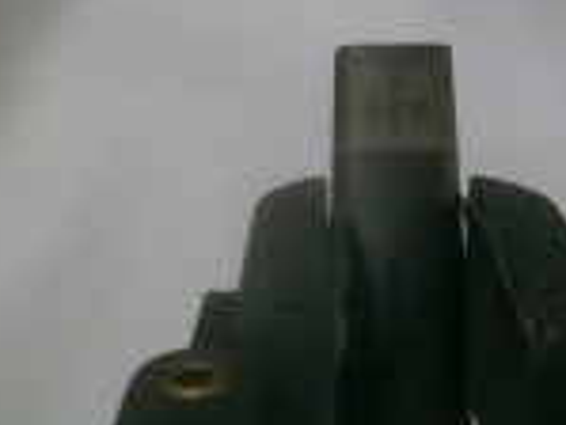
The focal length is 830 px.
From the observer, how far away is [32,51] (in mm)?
296

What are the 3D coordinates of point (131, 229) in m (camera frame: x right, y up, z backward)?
(-0.046, -0.005, -0.253)

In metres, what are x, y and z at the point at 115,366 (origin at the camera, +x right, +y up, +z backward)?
(-0.045, -0.042, -0.227)

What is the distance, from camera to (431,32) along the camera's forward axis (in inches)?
12.05

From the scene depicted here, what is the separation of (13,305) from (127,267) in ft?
0.109

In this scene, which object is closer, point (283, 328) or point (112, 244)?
point (283, 328)

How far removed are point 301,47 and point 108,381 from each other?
0.462 feet

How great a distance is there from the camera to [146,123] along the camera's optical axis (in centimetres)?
27.7

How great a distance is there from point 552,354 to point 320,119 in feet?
0.709

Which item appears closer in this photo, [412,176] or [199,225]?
[412,176]

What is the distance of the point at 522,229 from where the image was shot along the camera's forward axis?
85 millimetres

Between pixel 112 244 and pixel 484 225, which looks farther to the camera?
pixel 112 244

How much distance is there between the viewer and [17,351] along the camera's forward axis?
22.9 centimetres

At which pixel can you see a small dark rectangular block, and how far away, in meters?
(389, 199), 0.094 meters

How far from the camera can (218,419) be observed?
0.064 m

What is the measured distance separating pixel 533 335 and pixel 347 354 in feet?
0.084

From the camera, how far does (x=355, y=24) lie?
308 mm

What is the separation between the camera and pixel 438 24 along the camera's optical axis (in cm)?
30.9
